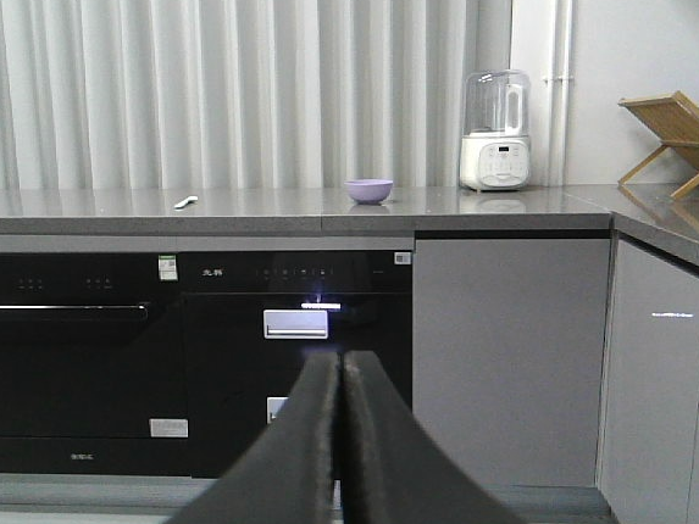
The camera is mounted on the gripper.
point <565, 440> camera distance (m) = 1.57
small pale spoon (x, y) = <187, 200>
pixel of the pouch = Not in view
spatial distance point <35, 436> to point <287, 99> (m) = 1.25
dist the wooden rack at <680, 144> to point <687, 417> (m) = 0.96
